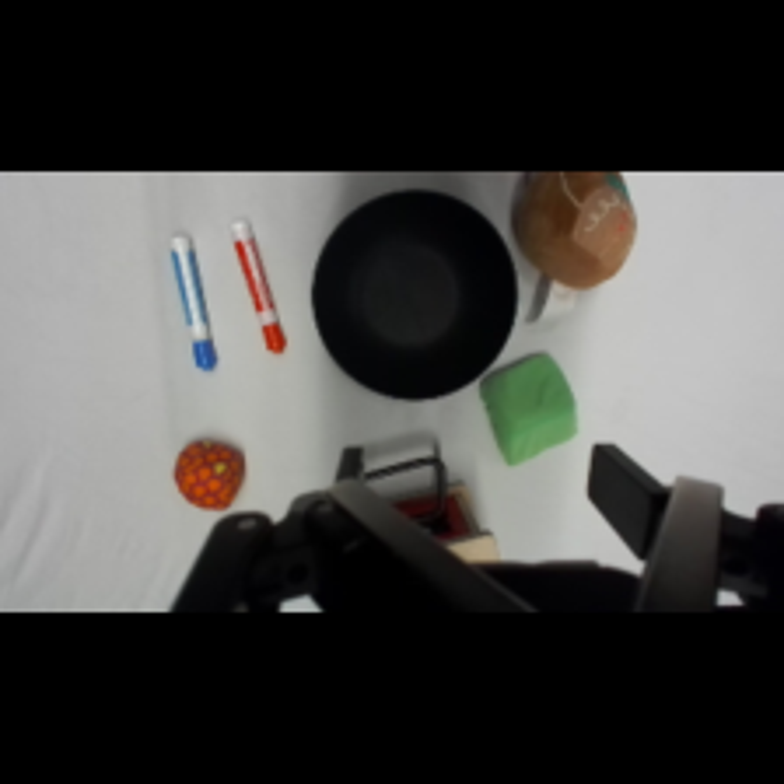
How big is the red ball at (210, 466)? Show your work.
True size ≈ 6.7 cm
Edge pixels: (210, 439), (210, 509)
Size in pixels = 509 − 439 = 70 px
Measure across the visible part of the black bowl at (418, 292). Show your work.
True size ≈ 17.8 cm
Edge pixels: (313, 294), (516, 294)
Size in pixels = 516 − 313 = 203 px
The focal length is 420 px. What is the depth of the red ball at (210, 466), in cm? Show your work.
Distance = focal length × true size ÷ size in pixels = 420 × 6.7 ÷ 70 = 40.2 cm
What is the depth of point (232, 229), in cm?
38.6
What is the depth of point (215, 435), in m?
0.442
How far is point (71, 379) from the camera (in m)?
0.418
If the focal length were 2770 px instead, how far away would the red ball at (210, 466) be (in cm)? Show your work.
Distance = focal length × true size ÷ size in pixels = 2770 × 6.7 ÷ 70 = 265.1 cm
